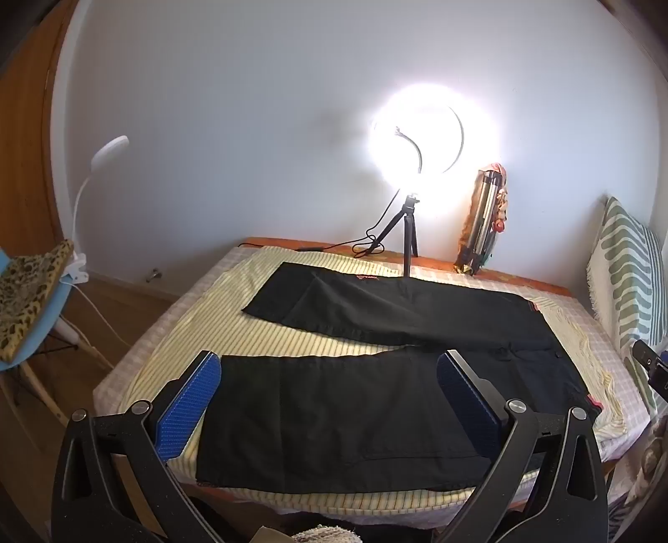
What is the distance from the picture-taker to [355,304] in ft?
1.58

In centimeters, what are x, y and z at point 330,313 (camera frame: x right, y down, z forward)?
(0.1, 6.5, 45.5)

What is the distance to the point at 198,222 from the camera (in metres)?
0.78

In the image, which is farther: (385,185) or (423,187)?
(385,185)

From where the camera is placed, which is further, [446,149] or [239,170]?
[239,170]

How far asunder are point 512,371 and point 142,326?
45.91 inches

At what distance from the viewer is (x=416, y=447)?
246 millimetres

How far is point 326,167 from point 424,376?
554 millimetres

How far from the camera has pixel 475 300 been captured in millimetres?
522

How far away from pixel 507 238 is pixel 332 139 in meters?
0.60

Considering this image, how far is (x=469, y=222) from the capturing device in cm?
64.0

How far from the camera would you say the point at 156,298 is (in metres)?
0.97

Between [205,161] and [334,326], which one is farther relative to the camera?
[205,161]

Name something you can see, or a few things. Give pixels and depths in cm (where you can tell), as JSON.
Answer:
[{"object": "small tripod", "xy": [407, 234], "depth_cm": 59.9}, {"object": "blue chair", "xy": [43, 326]}, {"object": "yellow striped cloth", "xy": [201, 318], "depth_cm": 42.7}]

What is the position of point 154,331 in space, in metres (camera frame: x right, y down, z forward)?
(-0.321, 0.100, 0.382)

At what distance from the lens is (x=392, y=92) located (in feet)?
1.68

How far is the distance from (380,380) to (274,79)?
73.2 centimetres

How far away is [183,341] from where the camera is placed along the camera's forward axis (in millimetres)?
372
